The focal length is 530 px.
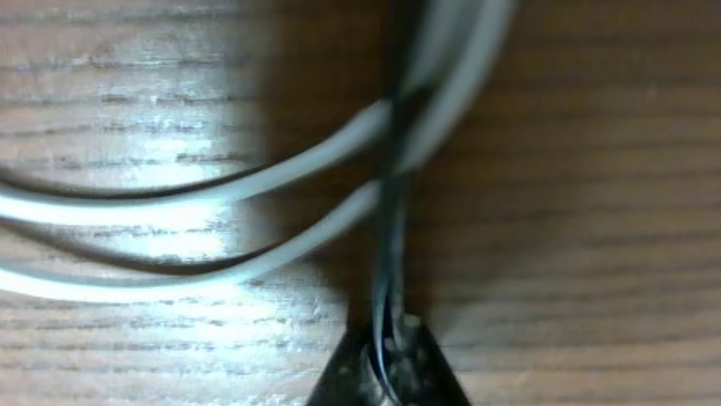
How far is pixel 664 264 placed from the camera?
87 mm

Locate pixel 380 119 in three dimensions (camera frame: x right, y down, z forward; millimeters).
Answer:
(3, -12, 76)

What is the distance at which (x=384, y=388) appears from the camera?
0.256 ft

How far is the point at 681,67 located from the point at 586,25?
15 mm

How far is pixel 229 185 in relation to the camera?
8.1 centimetres

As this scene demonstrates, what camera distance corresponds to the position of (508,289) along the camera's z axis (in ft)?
0.296

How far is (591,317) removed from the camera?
0.093 meters

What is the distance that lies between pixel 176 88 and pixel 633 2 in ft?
0.205

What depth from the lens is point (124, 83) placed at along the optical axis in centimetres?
7.4

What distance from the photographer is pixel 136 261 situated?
0.292 ft

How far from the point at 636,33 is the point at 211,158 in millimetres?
62

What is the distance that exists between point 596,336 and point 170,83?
0.083 metres

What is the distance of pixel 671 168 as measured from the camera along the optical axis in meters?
0.078

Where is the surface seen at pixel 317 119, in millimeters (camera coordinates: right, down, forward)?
(-6, -12, 76)

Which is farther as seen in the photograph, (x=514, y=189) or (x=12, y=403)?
(x=12, y=403)

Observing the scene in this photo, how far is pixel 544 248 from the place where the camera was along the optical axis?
86mm

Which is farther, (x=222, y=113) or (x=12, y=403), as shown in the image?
(x=12, y=403)

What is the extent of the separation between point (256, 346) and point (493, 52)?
65 mm

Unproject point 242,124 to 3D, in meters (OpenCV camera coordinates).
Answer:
(-0.017, -0.011, 0.077)

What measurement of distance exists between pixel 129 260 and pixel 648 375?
0.317ft
